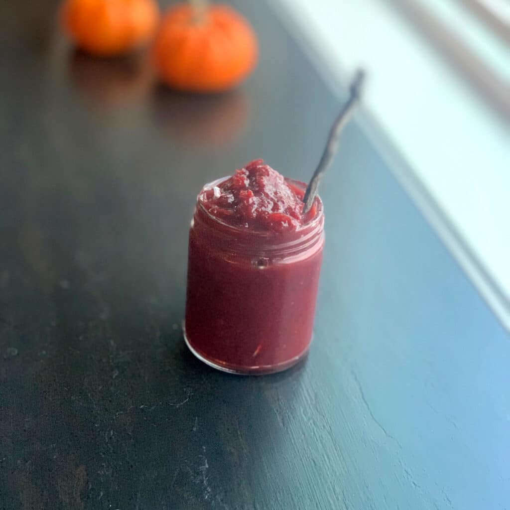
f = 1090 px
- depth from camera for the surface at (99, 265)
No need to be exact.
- It's 68 centimetres away.
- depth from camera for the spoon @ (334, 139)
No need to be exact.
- It's 56 centimetres away.
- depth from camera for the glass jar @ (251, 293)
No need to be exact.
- It's 56 centimetres away.
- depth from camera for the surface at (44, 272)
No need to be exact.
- It's 67 centimetres away.
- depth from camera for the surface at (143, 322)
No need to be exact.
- It's 63 centimetres away.
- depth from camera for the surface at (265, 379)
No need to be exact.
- It's 59 centimetres away.
